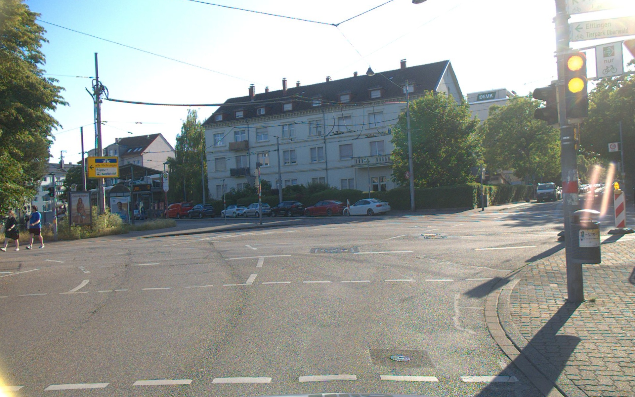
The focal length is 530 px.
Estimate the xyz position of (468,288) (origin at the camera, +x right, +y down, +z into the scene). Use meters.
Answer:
(2.30, 1.40, 8.43)

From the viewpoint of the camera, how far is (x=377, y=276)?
9739 mm

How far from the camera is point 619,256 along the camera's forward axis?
1010cm

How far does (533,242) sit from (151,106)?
2438cm

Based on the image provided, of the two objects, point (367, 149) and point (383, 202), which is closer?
point (383, 202)

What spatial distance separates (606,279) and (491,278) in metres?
1.77

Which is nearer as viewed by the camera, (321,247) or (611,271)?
(611,271)

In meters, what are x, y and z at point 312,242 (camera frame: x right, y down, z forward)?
(-0.32, 1.37, 16.39)

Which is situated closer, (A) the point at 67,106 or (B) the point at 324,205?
(A) the point at 67,106

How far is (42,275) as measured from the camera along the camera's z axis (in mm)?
12148

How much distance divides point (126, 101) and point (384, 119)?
4063 cm

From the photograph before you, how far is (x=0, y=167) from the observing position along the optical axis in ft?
96.8

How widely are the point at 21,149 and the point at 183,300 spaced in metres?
35.5

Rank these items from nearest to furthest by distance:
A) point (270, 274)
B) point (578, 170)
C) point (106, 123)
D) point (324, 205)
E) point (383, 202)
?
1. point (578, 170)
2. point (270, 274)
3. point (106, 123)
4. point (383, 202)
5. point (324, 205)

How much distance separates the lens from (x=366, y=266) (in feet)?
35.7

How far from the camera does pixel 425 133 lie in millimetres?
47358

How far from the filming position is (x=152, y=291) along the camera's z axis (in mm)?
9001

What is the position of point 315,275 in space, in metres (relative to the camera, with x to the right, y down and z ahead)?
(-0.13, 1.41, 9.90)

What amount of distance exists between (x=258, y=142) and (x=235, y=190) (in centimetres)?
1075

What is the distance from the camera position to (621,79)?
137ft

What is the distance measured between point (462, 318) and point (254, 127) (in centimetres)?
7242

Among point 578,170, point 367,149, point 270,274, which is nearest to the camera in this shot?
point 578,170

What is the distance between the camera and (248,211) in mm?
57797
